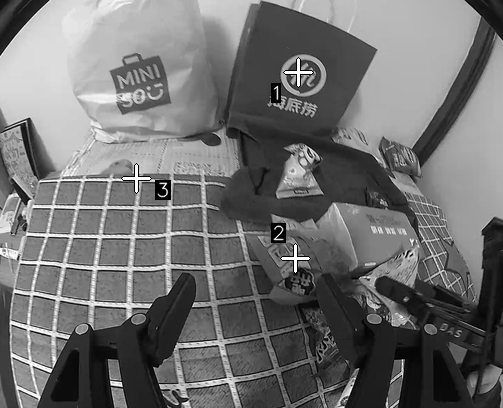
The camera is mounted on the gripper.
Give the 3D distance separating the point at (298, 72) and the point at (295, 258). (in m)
0.318

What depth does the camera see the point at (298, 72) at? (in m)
0.318

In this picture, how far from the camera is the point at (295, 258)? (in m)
0.178

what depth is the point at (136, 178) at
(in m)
0.248

